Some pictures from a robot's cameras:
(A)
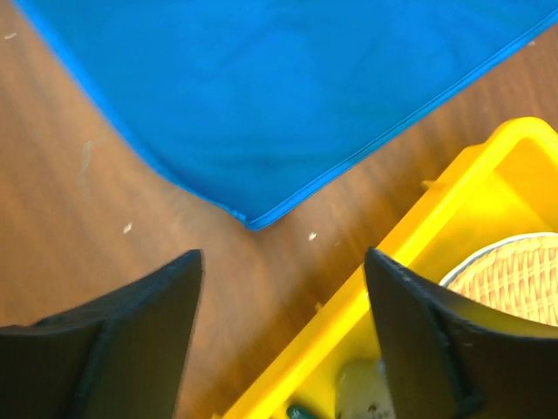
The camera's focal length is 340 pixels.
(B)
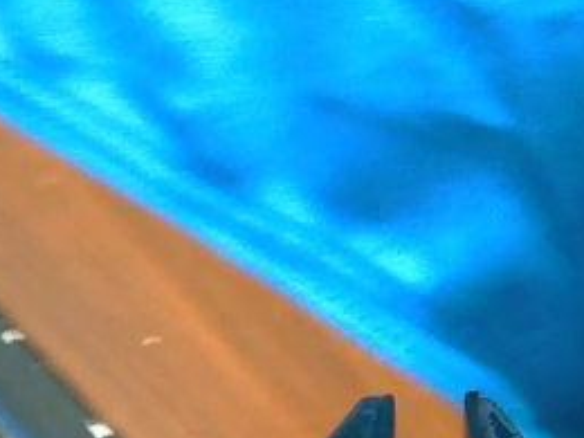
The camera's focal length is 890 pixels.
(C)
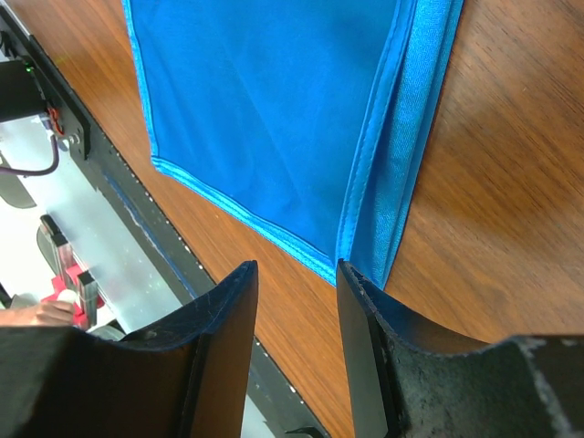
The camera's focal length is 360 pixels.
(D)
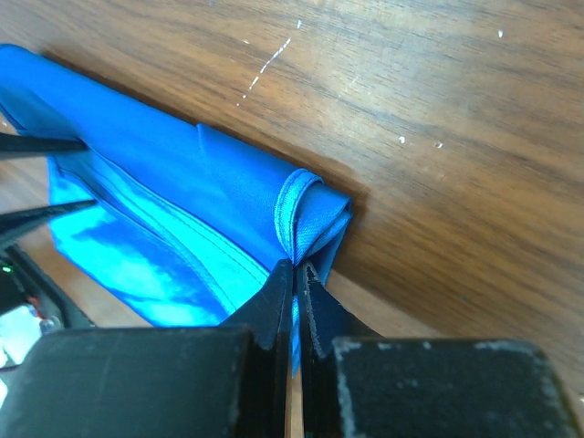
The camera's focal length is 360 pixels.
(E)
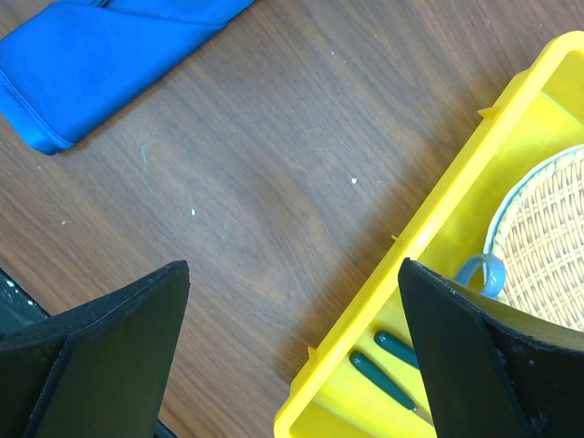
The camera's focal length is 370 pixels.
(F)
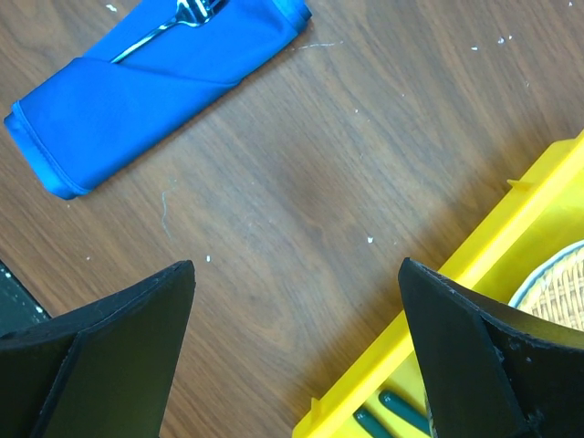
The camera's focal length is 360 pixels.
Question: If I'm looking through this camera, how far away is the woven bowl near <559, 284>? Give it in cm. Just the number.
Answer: 25.7

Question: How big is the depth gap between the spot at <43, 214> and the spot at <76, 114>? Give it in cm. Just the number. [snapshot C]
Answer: 44.7

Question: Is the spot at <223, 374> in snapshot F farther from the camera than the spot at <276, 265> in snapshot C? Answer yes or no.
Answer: Yes.

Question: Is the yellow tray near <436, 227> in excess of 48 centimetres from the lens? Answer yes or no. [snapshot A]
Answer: No.

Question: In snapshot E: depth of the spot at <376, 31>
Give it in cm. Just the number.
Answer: 29.7

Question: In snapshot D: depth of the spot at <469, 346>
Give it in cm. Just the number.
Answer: 3.3

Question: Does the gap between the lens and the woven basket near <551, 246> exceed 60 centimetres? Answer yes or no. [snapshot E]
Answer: No.

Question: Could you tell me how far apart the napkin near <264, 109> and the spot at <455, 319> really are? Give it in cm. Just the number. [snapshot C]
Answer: 15.5

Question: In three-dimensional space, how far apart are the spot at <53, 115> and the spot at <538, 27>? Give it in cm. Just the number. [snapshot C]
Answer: 51.3

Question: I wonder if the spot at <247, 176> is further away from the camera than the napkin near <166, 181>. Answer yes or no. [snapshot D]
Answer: No.

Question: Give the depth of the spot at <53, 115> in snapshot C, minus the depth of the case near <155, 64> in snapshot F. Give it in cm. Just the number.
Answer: 17.5

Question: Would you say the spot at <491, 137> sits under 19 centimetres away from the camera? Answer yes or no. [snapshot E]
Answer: No.

